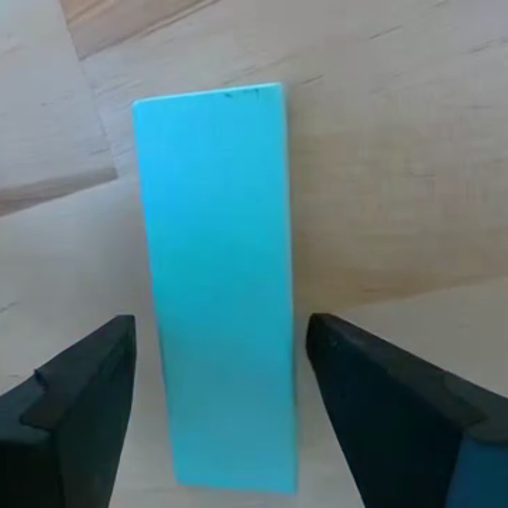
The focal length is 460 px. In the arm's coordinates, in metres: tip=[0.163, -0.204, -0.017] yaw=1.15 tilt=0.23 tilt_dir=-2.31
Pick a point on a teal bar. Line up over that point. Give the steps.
Teal bar: pixel (213, 268)
Where the gripper would land: (232, 337)
Gap right in the image ≈ -0.002 m
Gap up in the image ≈ 0.022 m
Image right, in the arm's axes = (cos(yaw), sin(yaw)) = (cos(1.15), sin(1.15)) = (0.408, 0.913)
Image up, in the arm's axes = (-sin(yaw), cos(yaw)) = (-0.913, 0.408)
Move = gap right · image right + gap up · image up = -0.002 · (0.408, 0.913) + 0.022 · (-0.913, 0.408) = (-0.021, 0.007) m
New position = tip + move = (0.163, -0.204) + (-0.021, 0.007) = (0.142, -0.197) m
Distance to move = √((-0.021)² + 0.007²) = 0.022 m
Already lined up (within 0.02 m)? 0.022 ≥ 0.02, so no
